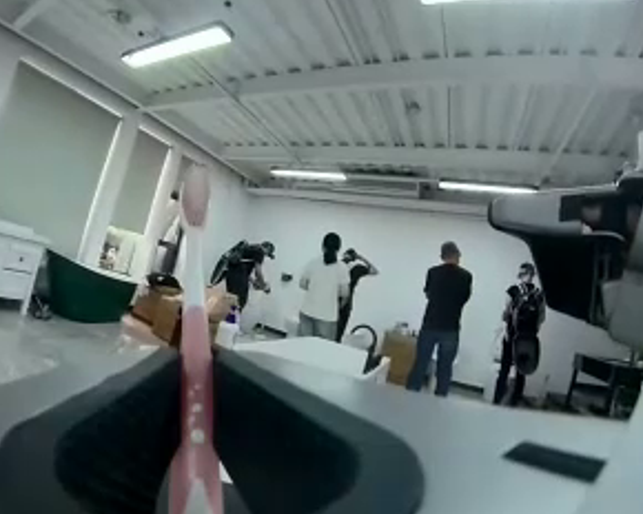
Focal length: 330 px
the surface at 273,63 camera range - 2.69 m
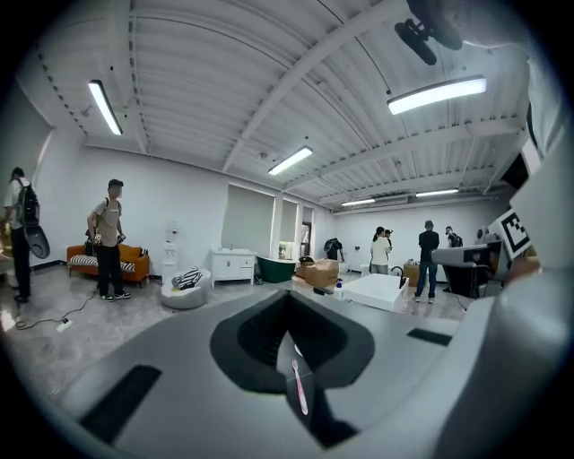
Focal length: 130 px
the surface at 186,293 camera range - 1.51 m
